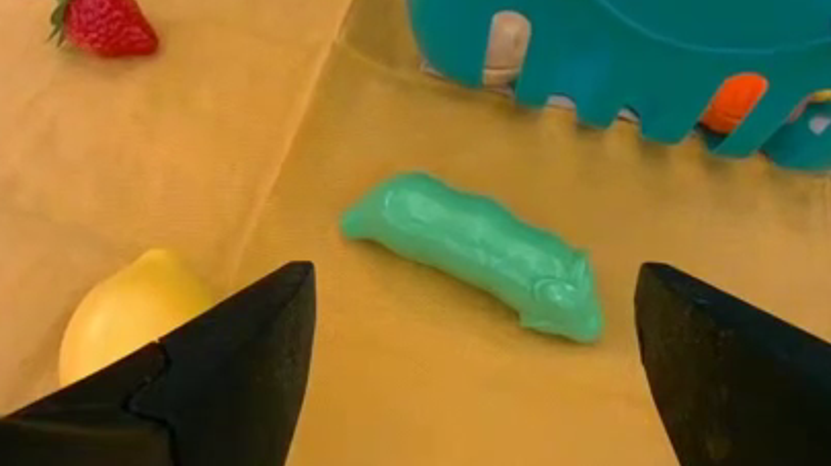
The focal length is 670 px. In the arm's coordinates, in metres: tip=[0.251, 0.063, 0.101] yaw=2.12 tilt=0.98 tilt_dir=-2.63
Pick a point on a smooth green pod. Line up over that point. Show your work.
Smooth green pod: pixel (477, 253)
Going straight down, the gripper lands at: (433, 458)
Offset right in the picture ≈ 0.013 m
Offset up in the picture ≈ 0.055 m
Picture right, in the arm's axes = (cos(yaw), sin(yaw)) = (cos(2.12), sin(2.12)) = (-0.522, 0.853)
Picture up, in the arm's axes = (-sin(yaw), cos(yaw)) = (-0.853, -0.522)
Move = offset right * picture right + offset up * picture up = 0.013 * (-0.522, 0.853) + 0.055 * (-0.853, -0.522) = (-0.054, -0.018) m
Target = tip + move = (0.251, 0.063) + (-0.054, -0.018) = (0.197, 0.045) m
Distance to move = sqrt((-0.054)^2 + (-0.018)^2) = 0.057 m
Lined up already (within 0.02 m)? 0.057 >= 0.02, so no
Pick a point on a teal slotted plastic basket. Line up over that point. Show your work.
Teal slotted plastic basket: pixel (680, 27)
Going straight down, the gripper lands at: (433, 458)
Offset right in the picture ≈ 0.069 m
Offset up in the picture ≈ 0.102 m
Picture right, in the arm's axes = (cos(yaw), sin(yaw)) = (cos(2.12), sin(2.12)) = (-0.522, 0.853)
Picture up, in the arm's axes = (-sin(yaw), cos(yaw)) = (-0.853, -0.522)
Move = offset right * picture right + offset up * picture up = 0.069 * (-0.522, 0.853) + 0.102 * (-0.853, -0.522) = (-0.123, 0.006) m
Target = tip + move = (0.251, 0.063) + (-0.123, 0.006) = (0.128, 0.069) m
Distance to move = sqrt((-0.123)^2 + 0.006^2) = 0.123 m
Lined up already (within 0.02 m)? 0.123 >= 0.02, so no
